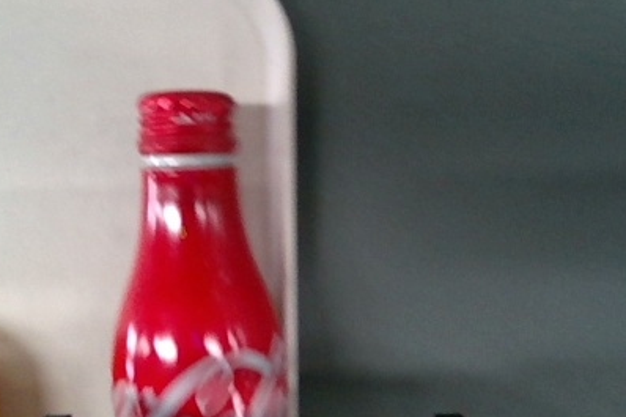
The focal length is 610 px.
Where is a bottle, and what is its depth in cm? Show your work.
Location: (200, 394)
Edge pixels: (114, 346), (283, 341)
Size in pixels = √((283 - 114)² + (346 - 341)²) = 169 px
Actual size ≈ 4.7 cm
Distance = focal length · actual size / size in pixels = 610 · 4.7 / 169 = 17.0 cm
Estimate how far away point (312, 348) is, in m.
0.208
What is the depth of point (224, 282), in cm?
16.4
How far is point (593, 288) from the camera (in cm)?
20.0
